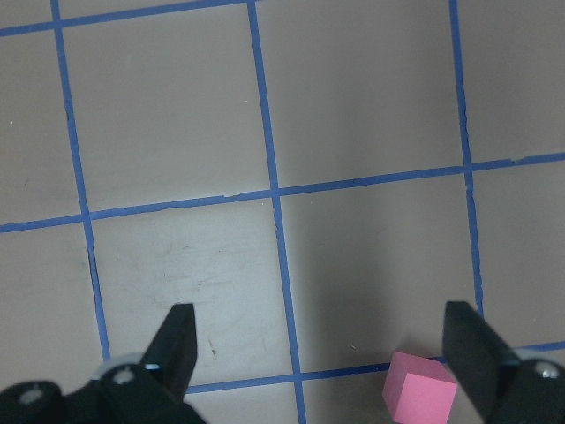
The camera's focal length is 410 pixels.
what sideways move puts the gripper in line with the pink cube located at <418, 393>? Right: 12.8 cm.
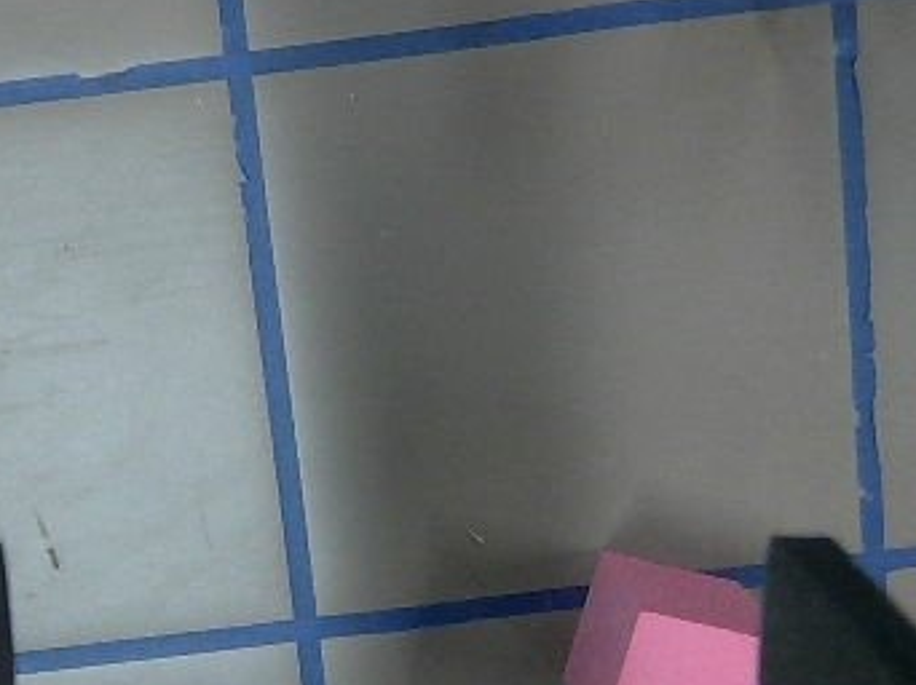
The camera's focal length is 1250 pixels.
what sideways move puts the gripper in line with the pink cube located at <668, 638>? Right: 12.1 cm.
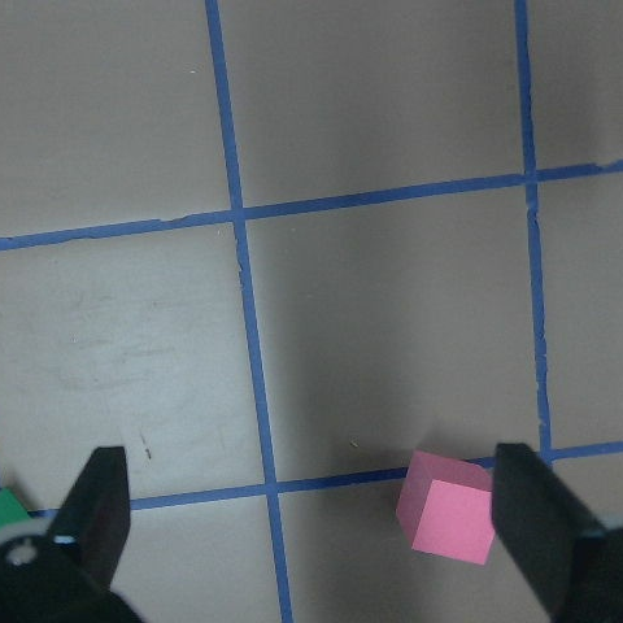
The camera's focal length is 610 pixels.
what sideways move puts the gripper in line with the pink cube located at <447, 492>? Right: 12.1 cm.
